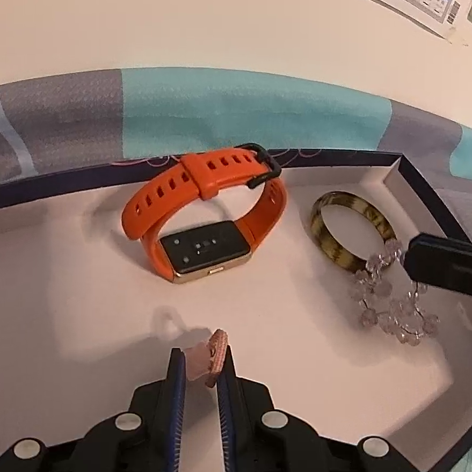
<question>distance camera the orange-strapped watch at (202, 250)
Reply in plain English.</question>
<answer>The camera is 6.0 inches from the orange-strapped watch at (202, 250).</answer>
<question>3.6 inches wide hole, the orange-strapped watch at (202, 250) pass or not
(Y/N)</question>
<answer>Y</answer>
